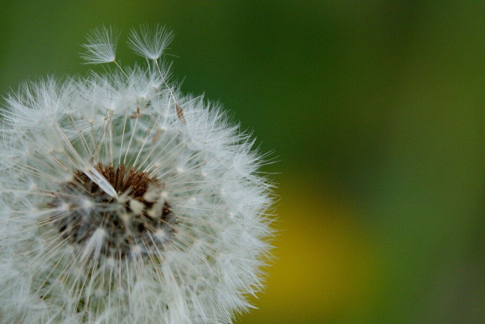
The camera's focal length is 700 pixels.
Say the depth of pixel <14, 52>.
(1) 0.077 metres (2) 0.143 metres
(2) 0.143 metres

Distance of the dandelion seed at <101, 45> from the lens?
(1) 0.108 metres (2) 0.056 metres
(1) 0.108 metres

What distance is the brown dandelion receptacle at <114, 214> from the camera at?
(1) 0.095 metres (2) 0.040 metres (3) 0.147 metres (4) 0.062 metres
(1) 0.095 metres

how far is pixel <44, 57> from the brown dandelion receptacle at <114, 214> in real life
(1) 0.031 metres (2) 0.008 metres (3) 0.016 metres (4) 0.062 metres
(4) 0.062 metres

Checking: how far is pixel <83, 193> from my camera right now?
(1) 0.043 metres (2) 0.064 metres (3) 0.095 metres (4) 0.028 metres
(3) 0.095 metres

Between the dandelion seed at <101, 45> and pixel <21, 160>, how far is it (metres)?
0.022 metres

